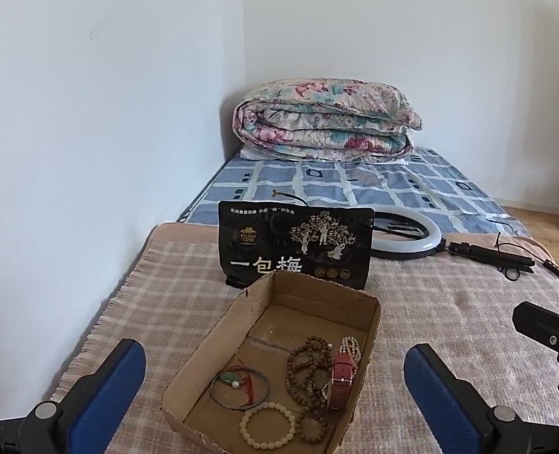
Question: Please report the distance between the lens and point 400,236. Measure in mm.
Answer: The depth is 681 mm.

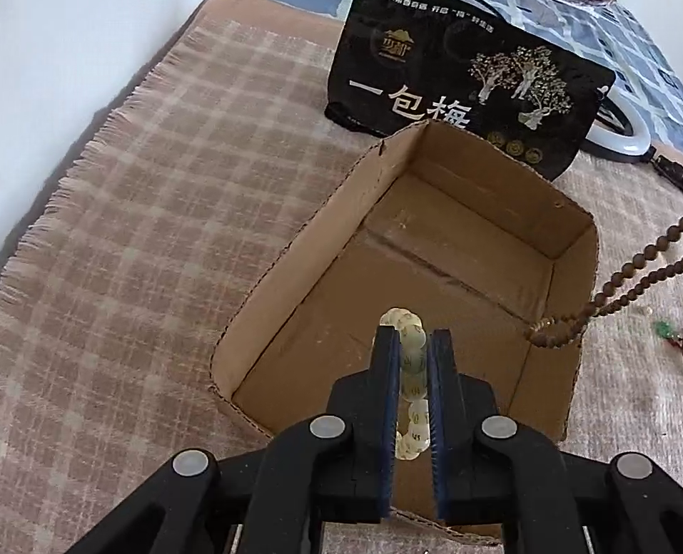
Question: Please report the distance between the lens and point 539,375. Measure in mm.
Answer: The depth is 264 mm.

